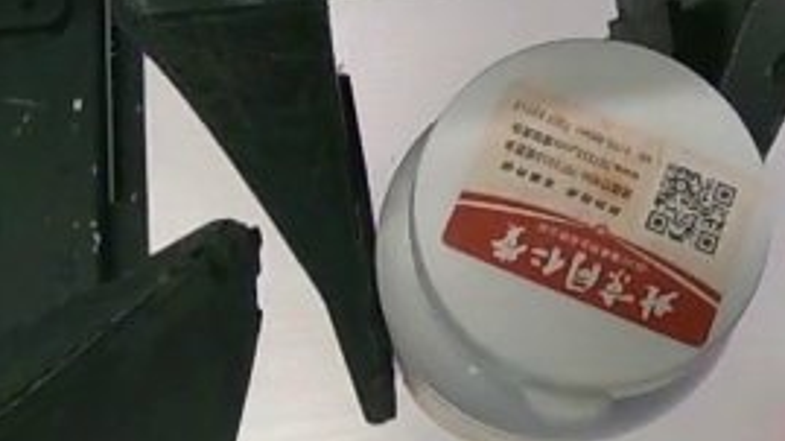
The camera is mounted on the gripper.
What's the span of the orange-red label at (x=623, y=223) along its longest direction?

2.9 cm.

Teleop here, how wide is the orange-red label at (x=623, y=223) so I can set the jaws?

That'd be about 1.9 cm.

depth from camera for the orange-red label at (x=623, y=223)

Estimated at 12.3 cm.

